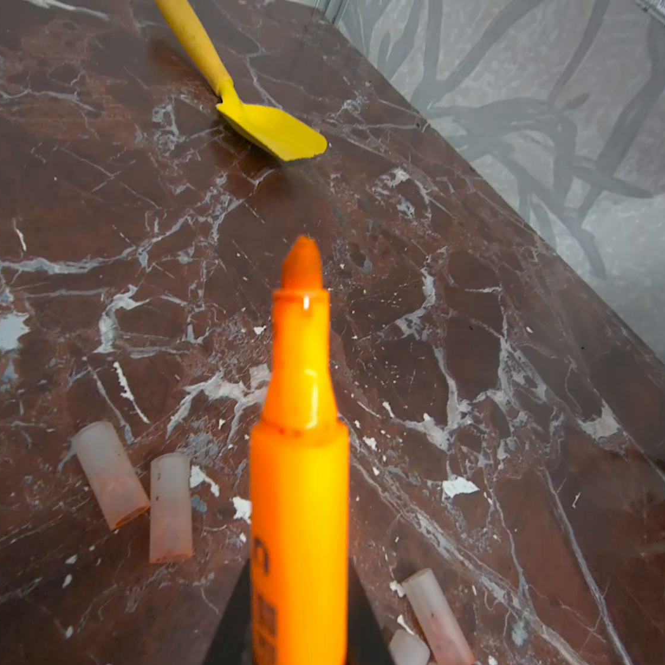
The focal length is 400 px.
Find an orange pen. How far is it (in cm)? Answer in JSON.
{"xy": [299, 492], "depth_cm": 5.4}
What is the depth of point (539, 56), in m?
0.51
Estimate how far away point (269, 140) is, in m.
0.32
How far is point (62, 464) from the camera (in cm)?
15.5
